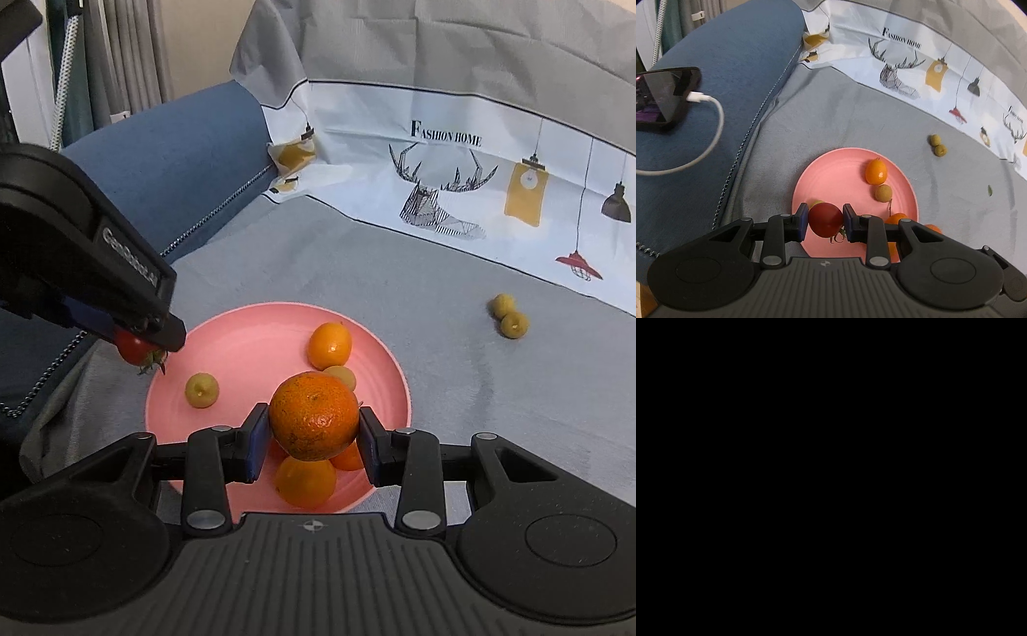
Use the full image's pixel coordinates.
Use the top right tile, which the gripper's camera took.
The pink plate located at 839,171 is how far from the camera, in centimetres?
Maybe 28.5 centimetres.

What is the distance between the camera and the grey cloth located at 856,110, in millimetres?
Approximately 359 millimetres.

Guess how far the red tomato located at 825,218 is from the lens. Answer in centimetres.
Roughly 13.9 centimetres.

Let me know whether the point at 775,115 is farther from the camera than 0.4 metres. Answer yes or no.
no

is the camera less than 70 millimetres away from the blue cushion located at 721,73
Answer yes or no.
no

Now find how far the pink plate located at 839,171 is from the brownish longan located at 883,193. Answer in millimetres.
That's roughly 77 millimetres.

